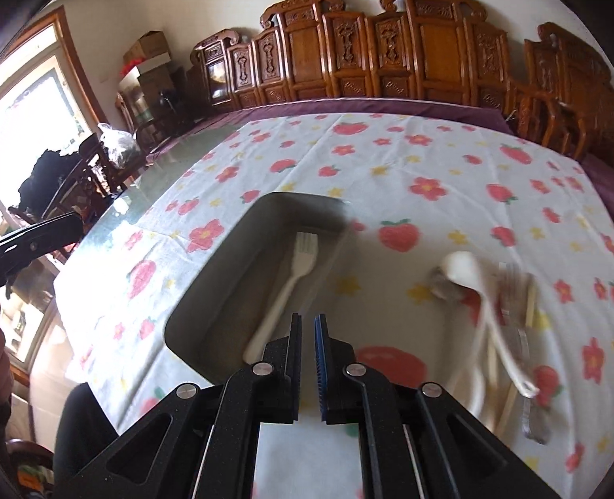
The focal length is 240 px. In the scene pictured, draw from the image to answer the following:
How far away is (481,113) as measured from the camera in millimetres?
721

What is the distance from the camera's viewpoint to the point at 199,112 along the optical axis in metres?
1.581

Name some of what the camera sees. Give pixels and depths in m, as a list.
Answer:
- loose utensils (491,322): 0.168 m
- flowered cloth (387,160): 0.381 m
- white spoon (463,267): 0.202 m

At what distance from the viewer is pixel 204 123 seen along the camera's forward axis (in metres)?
1.427

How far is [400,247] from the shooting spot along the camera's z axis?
0.848 feet

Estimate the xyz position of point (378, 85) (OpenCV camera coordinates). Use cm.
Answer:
(35.1, -81.9, 97.3)

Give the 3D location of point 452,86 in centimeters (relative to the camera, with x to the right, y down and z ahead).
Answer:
(67.0, -76.7, 78.9)

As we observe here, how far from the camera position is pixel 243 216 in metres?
0.267

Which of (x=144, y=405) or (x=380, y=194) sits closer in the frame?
(x=144, y=405)

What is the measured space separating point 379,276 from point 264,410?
0.200 m

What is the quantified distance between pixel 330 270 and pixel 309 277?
60mm

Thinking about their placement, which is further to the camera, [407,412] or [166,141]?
[166,141]

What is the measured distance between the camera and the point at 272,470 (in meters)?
0.137

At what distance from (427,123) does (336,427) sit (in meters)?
0.594

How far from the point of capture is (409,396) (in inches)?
2.64

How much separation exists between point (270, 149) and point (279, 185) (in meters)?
0.166

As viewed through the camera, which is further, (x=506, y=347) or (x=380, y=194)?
(x=380, y=194)

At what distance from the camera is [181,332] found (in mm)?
208
